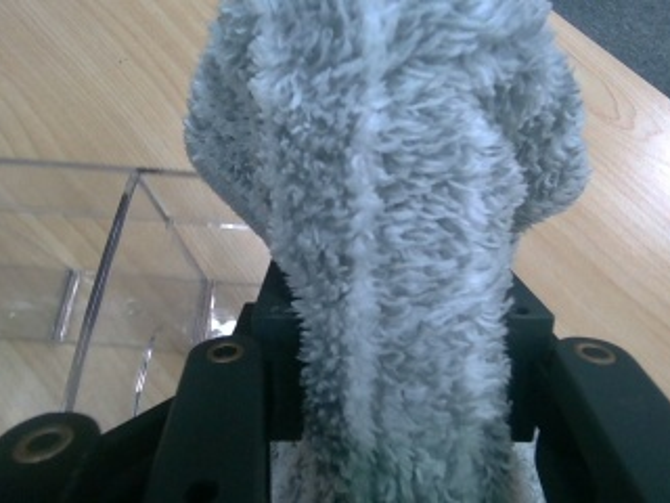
(1) What's the distance from my viewpoint to the fluffy grey cloth at pixel (x=390, y=198)?
A) 67 mm B) 31 mm
Solution: A) 67 mm
(2) Please report the distance between the lens and the surface at (x=93, y=28).
A) 334 mm B) 653 mm C) 1276 mm
Solution: A) 334 mm
(3) please estimate depth for the surface at (x=174, y=363)
A) 394 mm B) 609 mm C) 944 mm D) 254 mm
Solution: D) 254 mm
(4) Depth of the surface at (x=176, y=246) from the viewer?
A) 50 mm B) 278 mm C) 157 mm D) 89 mm
Solution: B) 278 mm
(5) How far does the surface at (x=107, y=342) lie from the point of view of this shot?
A) 257 mm B) 510 mm C) 65 mm D) 129 mm
Solution: A) 257 mm
(6) Check whether the distance from the camera to the surface at (x=662, y=195) is below 500 mm.
A) Yes B) No
Solution: A) Yes
(7) How far is the surface at (x=174, y=363) located from the fluffy grey cloth at pixel (x=390, y=198)?
A) 78 mm B) 223 mm C) 132 mm
Solution: B) 223 mm
(8) What is the range offset of the surface at (x=15, y=145) behind the surface at (x=239, y=462)?
A) 246 mm B) 158 mm
Solution: A) 246 mm
